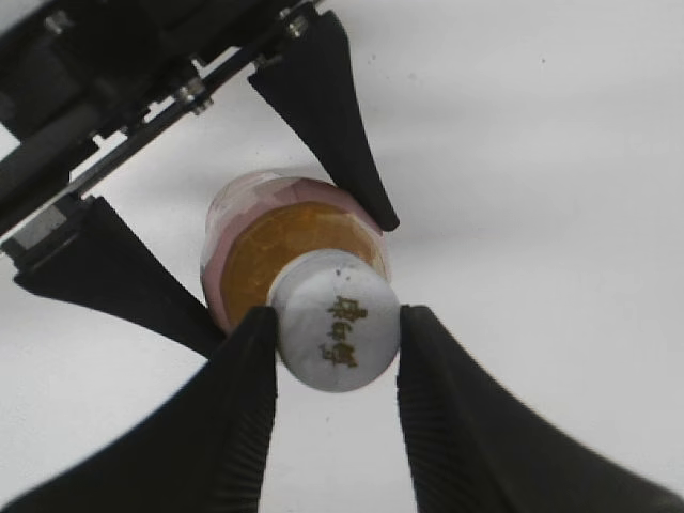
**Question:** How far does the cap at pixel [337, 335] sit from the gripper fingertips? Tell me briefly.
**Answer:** Distance is 0.6 centimeters.

